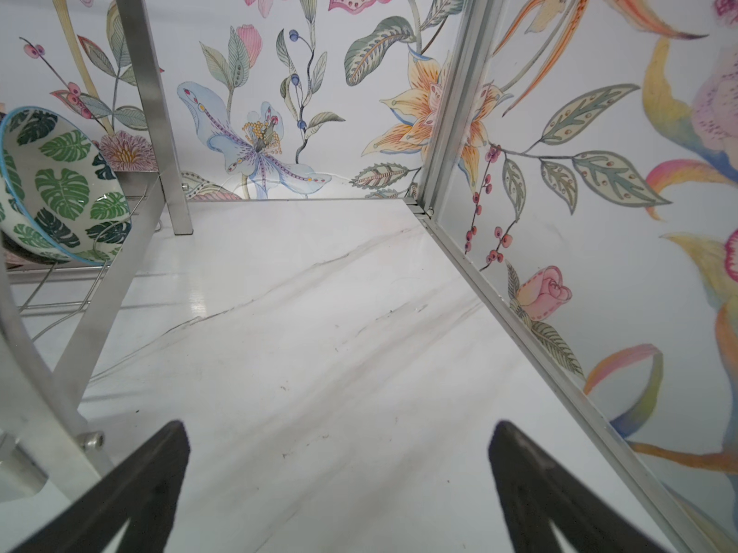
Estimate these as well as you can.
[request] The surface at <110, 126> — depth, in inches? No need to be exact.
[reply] 15 inches
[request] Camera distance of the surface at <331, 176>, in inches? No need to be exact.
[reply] 20 inches
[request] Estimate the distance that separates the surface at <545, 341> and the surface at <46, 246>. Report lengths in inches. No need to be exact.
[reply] 19 inches
